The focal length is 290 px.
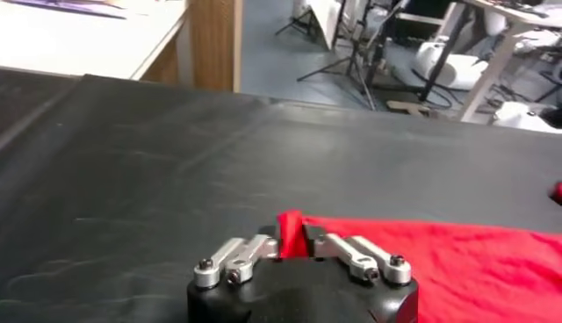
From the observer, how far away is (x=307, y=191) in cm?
26.0

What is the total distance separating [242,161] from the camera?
27.6 centimetres

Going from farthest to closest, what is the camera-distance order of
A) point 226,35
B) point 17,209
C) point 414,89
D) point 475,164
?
point 414,89
point 226,35
point 475,164
point 17,209

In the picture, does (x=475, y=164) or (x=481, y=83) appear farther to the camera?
(x=481, y=83)

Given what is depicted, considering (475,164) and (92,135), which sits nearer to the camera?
(92,135)

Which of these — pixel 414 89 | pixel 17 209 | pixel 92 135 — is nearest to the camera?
pixel 17 209

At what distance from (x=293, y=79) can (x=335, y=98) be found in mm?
377

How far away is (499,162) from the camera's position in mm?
338

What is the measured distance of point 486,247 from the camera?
23.2 centimetres

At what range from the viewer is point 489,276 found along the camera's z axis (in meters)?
0.215

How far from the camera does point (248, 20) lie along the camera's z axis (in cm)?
314.5

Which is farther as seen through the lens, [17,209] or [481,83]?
[481,83]

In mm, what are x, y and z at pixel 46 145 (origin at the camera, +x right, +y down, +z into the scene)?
(-209, -16, 255)

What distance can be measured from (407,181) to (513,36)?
4.867 ft

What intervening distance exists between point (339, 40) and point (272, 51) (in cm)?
88.1

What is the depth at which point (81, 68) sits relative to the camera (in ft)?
1.239

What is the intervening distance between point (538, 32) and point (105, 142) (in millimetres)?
2073

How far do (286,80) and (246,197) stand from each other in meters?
2.068

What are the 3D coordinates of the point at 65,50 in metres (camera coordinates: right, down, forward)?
(-0.304, -0.158, 0.402)

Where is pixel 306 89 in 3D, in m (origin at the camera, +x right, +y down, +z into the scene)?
(0.181, -0.543, 2.132)

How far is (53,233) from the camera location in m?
0.195

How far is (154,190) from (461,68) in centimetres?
271.6

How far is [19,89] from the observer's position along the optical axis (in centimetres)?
31.0
